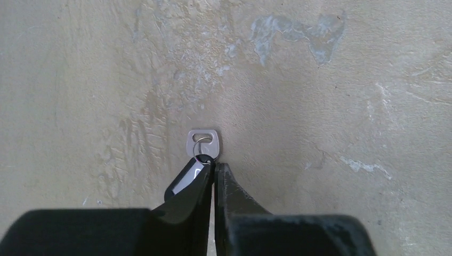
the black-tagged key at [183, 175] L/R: left
